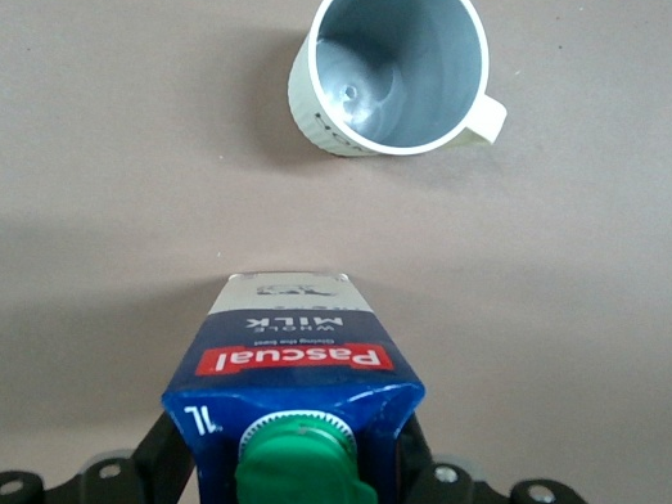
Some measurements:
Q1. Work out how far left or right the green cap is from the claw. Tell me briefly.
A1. Just about 0.5cm right.

